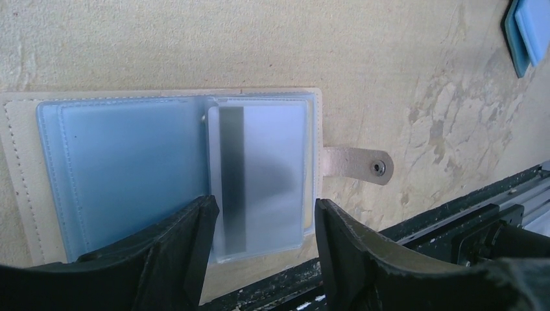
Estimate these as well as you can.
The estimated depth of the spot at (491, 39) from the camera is 0.30 m.
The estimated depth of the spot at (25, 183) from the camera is 0.11 m.
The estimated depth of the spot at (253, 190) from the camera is 0.16 m.
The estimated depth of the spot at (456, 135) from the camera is 0.30 m.
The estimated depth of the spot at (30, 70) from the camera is 0.11 m.
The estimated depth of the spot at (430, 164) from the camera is 0.28 m.
